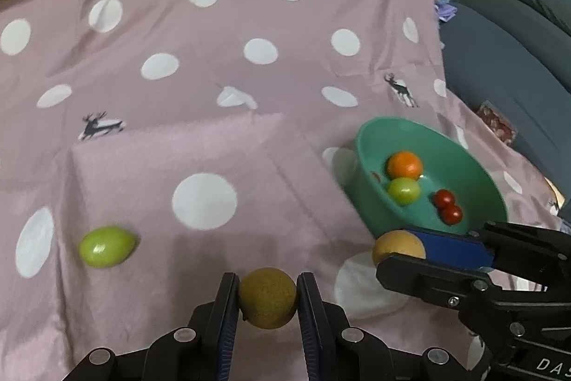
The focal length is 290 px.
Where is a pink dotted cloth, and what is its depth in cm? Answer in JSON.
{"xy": [188, 130], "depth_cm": 31.9}
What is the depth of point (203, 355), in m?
0.07
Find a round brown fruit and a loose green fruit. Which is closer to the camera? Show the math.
Round brown fruit: at (266, 297), depth ≈ 10.3 cm
Loose green fruit: at (106, 247), depth ≈ 20.9 cm
Depths: 10.3 < 20.9
Answer: round brown fruit
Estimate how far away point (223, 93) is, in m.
0.40
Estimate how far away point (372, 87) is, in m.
0.54
